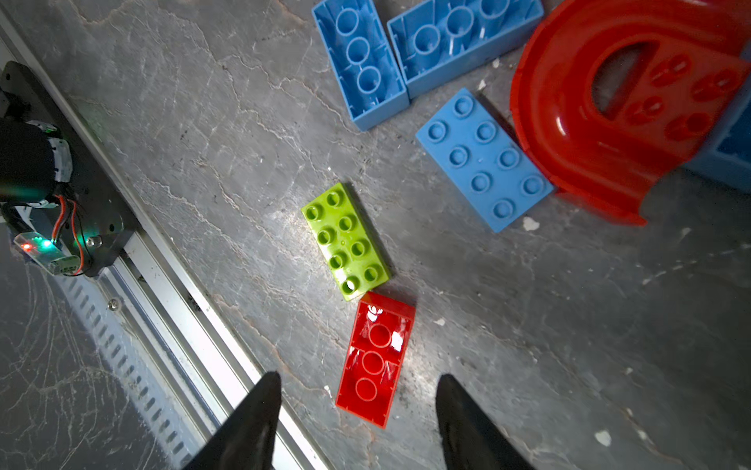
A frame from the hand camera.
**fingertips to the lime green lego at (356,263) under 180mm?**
Yep.

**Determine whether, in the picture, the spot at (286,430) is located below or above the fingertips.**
Below.

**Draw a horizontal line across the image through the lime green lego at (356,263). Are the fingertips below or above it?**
Below.

